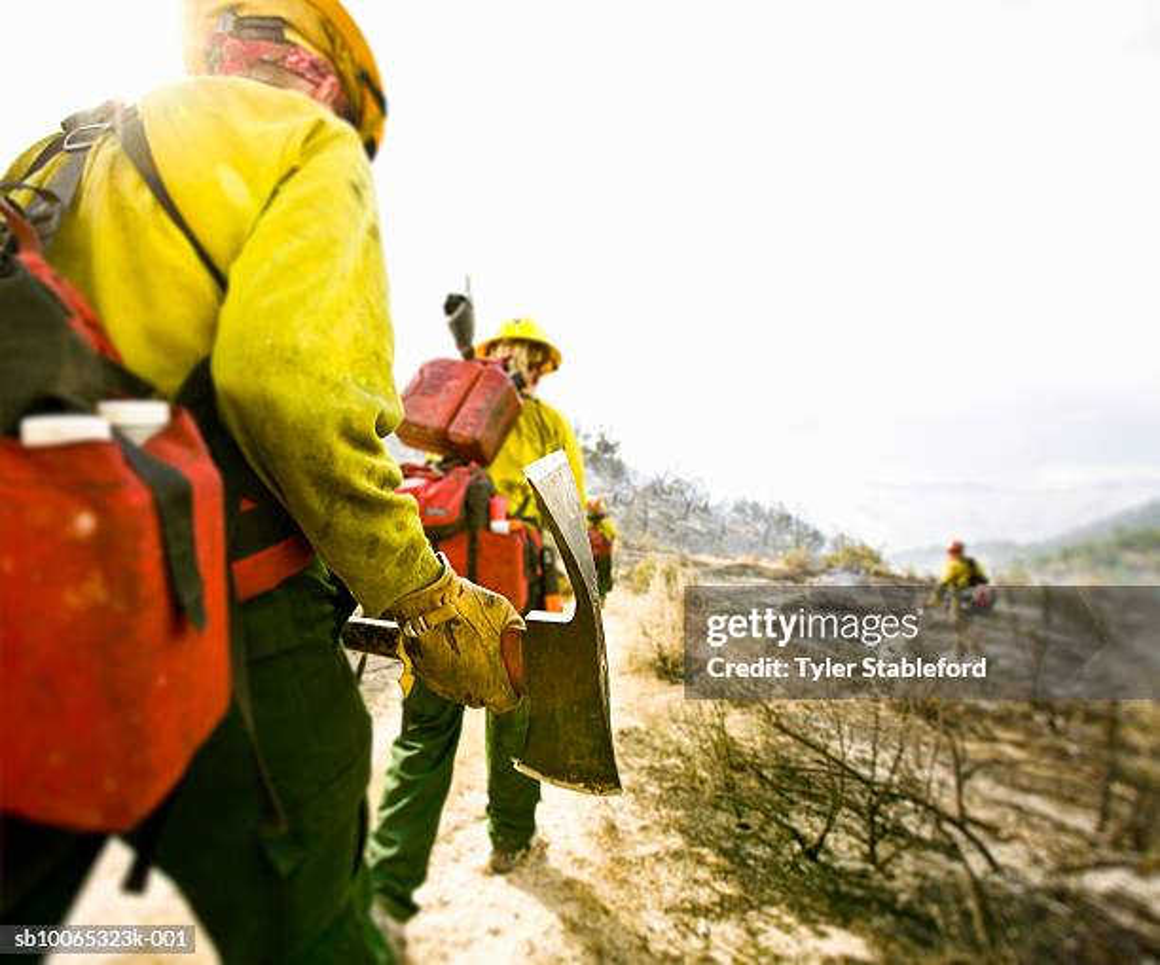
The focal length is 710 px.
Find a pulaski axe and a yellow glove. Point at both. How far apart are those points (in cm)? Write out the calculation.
Pulaski axe: at (552, 653), depth ≈ 69.8 cm
Yellow glove: at (459, 641), depth ≈ 70.6 cm
Offset across the image ≈ 9.3 cm
Depth offset = 70.6 − 69.8 = 0.8 cm
Straight-line distance = √(offset across the image² + depth offset²) = √(9.3² + 0.8²) = 9.3 cm
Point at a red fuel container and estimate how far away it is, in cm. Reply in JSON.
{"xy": [459, 408], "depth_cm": 152.7}
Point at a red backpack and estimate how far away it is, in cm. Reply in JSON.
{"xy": [476, 531], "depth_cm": 146.4}
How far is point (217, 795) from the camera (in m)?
0.58
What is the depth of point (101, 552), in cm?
45.1
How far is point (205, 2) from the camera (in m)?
0.74
